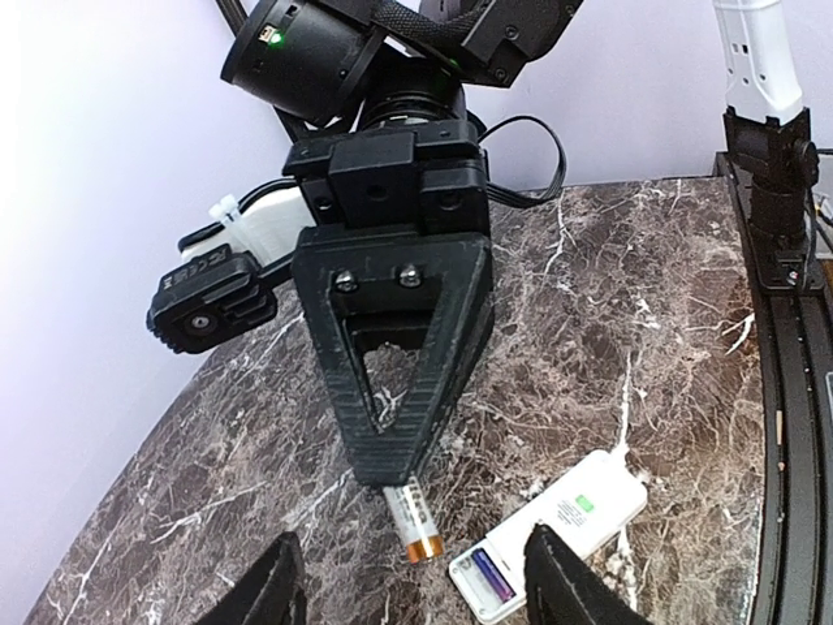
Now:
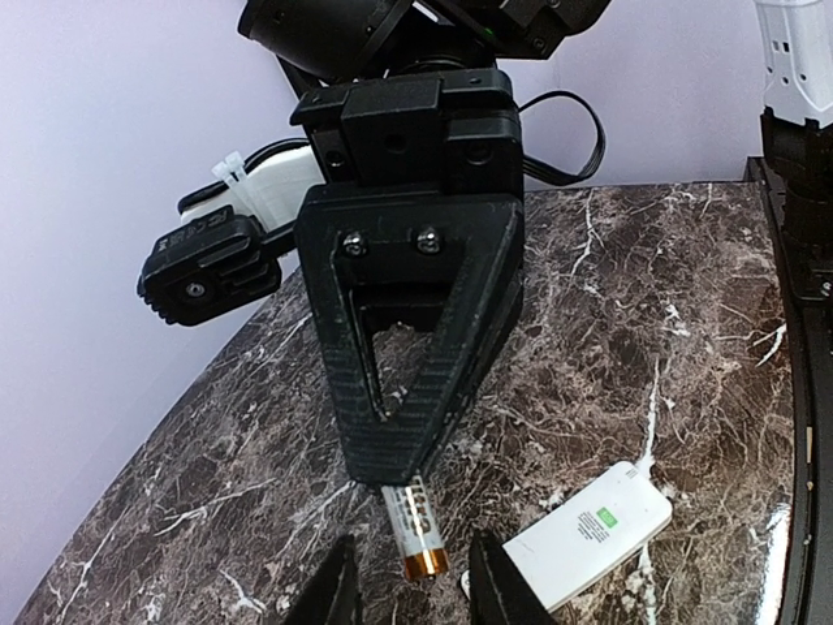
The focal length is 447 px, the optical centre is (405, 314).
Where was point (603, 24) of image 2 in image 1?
[570, 27]
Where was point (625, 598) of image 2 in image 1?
[606, 579]
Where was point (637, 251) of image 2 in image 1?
[607, 249]
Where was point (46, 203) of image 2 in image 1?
[30, 220]
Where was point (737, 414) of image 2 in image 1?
[707, 401]
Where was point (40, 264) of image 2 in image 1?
[27, 281]
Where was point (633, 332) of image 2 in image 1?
[605, 327]
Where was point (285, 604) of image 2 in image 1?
hidden
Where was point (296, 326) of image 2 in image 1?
[279, 333]
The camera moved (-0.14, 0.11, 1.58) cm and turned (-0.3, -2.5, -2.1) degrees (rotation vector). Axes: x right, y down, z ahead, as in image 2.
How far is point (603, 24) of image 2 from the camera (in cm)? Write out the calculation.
Match in image 1: (570, 27)
Lens distortion: too large to triangulate
Depth ≈ 47.5 cm
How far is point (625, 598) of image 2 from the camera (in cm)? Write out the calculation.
Match in image 1: (606, 579)
Lens distortion: too large to triangulate
Depth ≈ 20.8 cm
